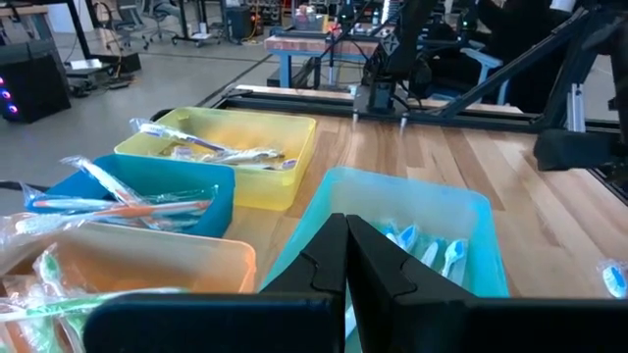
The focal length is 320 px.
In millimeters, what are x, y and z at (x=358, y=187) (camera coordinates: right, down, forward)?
(56, 11, 417)

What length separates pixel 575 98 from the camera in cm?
63.3

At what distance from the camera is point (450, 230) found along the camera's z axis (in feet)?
1.259

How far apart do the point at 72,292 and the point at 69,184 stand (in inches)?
5.62

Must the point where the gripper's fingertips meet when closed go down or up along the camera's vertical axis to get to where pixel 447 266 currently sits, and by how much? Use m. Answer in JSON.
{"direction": "down", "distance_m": 0.073}

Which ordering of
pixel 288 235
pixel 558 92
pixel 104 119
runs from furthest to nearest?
1. pixel 104 119
2. pixel 558 92
3. pixel 288 235

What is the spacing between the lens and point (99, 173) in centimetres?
38.2

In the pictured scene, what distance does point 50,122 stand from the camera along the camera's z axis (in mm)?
2950

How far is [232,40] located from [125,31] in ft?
5.425

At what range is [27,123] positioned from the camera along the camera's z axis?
3011 millimetres

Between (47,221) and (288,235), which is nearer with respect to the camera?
(47,221)

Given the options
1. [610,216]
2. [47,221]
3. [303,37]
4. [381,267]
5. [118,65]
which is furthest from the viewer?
[118,65]

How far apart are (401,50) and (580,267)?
18.08 inches

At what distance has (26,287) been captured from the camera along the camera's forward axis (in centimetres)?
29.3

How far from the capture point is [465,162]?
1.912ft

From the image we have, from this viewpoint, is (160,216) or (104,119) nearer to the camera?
(160,216)

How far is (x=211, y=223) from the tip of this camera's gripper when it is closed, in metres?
0.278

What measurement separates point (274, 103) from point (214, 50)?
531.5 centimetres

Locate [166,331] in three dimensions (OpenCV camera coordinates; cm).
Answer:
(-1.7, 1.7, 3.5)

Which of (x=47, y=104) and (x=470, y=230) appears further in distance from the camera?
(x=47, y=104)

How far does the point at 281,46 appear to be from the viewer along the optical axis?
1728mm

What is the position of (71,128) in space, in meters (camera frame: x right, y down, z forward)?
(-2.202, -0.455, 2.825)

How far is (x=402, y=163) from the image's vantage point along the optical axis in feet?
1.882

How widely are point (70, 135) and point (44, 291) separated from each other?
3.094m

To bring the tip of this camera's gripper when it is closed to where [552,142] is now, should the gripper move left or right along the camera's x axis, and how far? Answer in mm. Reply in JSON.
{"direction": "right", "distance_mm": 201}

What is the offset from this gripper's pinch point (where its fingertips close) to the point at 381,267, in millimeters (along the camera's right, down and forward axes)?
(4, 0, -40)

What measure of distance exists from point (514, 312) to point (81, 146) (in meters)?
3.165
